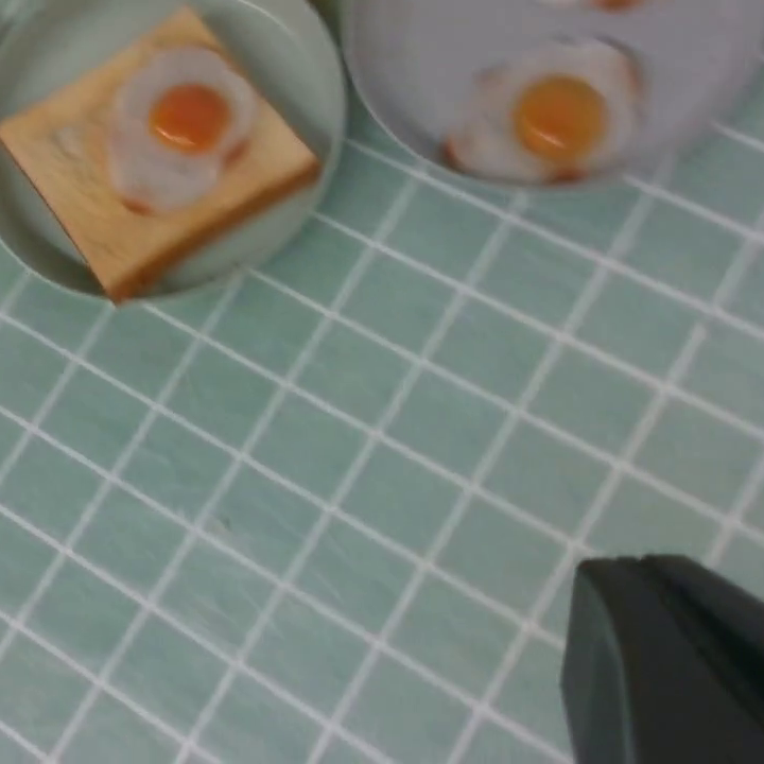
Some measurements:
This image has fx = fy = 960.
How wide must the gripper open to fit around the egg @ (x=184, y=107)?
A) 141mm B) 246mm C) 81mm
Answer: C)
Estimate how far the egg @ (x=184, y=107) lies from the grey plate @ (x=419, y=44) in the physical scene.
A) 84mm B) 120mm
Answer: B)
